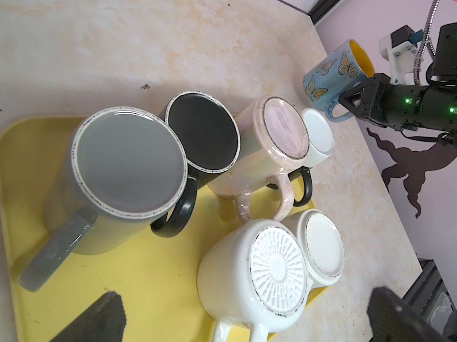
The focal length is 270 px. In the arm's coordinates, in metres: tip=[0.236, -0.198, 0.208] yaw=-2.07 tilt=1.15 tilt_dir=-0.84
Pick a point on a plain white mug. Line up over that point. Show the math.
Plain white mug: at (253, 273)
Going straight down, the gripper lands at: (103, 329)
Error right in the picture ≈ 0.090 m
Error up in the picture ≈ 0.037 m
Picture right, in the arm's axes = (cos(yaw), sin(yaw)) = (cos(-2.07), sin(-2.07)) = (-0.479, -0.878)
Picture up, in the arm's axes = (-sin(yaw), cos(yaw)) = (0.878, -0.479)
Move = error right * picture right + error up * picture up = 0.090 * (-0.479, -0.878) + 0.037 * (0.878, -0.479) = (-0.011, -0.097) m
Goal = tip + move = (0.236, -0.198) + (-0.011, -0.097) = (0.225, -0.295) m
Length of the move = sqrt((-0.011)^2 + (-0.097)^2) = 0.098 m
Lined up to begin with (within 0.02 m)? 0.098 >= 0.02, so no
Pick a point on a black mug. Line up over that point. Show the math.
Black mug: at (199, 119)
Going straight down, the gripper lands at: (103, 329)
Error right in the picture ≈ 0.020 m
Error up in the picture ≈ 0.154 m
Picture right, in the arm's axes = (cos(yaw), sin(yaw)) = (cos(-2.07), sin(-2.07)) = (-0.479, -0.878)
Picture up, in the arm's axes = (-sin(yaw), cos(yaw)) = (0.878, -0.479)
Move = error right * picture right + error up * picture up = 0.020 * (-0.479, -0.878) + 0.154 * (0.878, -0.479) = (0.126, -0.091) m
Goal = tip + move = (0.236, -0.198) + (0.126, -0.091) = (0.362, -0.289) m
Length of the move = sqrt(0.126^2 + (-0.091)^2) = 0.155 m
Lined up to begin with (within 0.02 m)? 0.155 >= 0.02, so no
